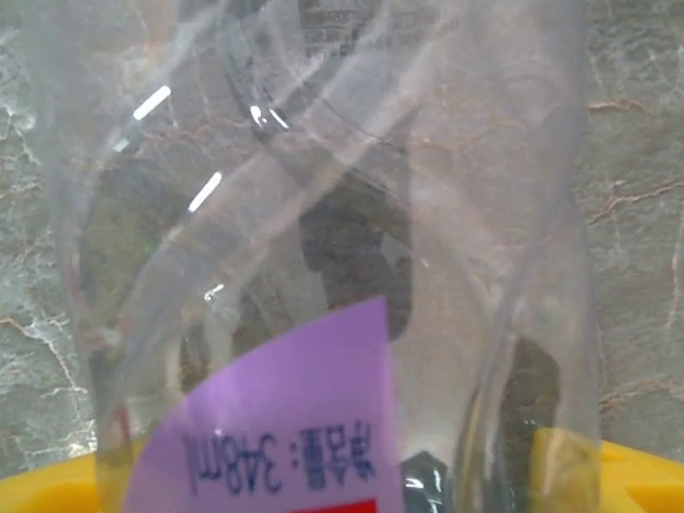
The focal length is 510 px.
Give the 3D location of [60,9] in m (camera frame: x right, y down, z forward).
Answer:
(-0.047, -0.041, 0.087)

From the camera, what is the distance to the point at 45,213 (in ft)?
0.302

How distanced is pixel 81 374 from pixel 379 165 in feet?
0.216

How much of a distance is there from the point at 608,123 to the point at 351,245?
1.88 inches

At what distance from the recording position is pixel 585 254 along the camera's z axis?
0.283ft

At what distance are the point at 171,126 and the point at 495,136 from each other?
5.5cm

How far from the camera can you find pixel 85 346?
0.095 meters

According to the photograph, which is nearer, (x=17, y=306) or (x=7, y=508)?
(x=7, y=508)

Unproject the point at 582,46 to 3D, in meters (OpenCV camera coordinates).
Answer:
(0.040, -0.035, 0.082)

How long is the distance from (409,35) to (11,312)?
85 mm

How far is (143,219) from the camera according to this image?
0.091 meters

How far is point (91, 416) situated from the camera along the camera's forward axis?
0.317ft

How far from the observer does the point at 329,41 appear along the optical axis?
0.278ft

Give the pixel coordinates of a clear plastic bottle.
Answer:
(340,185)

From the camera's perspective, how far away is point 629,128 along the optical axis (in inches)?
3.27

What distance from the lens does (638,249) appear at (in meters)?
0.085
